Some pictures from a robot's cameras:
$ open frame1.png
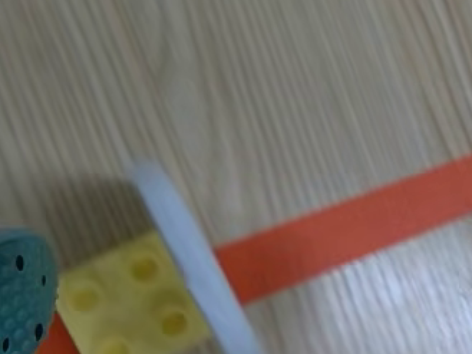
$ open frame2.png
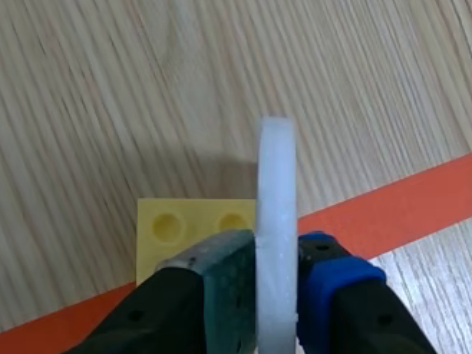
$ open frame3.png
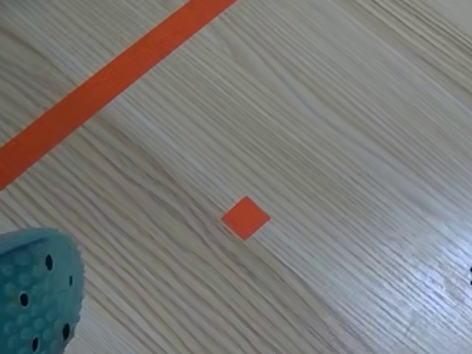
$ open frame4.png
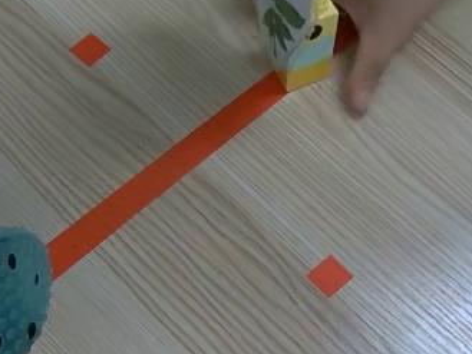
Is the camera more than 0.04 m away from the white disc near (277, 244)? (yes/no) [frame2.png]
Yes.
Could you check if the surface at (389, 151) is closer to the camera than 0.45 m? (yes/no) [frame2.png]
Yes.
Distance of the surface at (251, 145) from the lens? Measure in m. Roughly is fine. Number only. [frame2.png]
0.18
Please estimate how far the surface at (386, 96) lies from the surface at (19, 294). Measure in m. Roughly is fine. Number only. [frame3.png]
0.29
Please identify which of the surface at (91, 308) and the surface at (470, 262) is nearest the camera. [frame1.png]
surface at (91, 308)
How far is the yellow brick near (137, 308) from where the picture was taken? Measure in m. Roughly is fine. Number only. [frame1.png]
0.17
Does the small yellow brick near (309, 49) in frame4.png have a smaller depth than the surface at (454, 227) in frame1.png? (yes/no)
No.
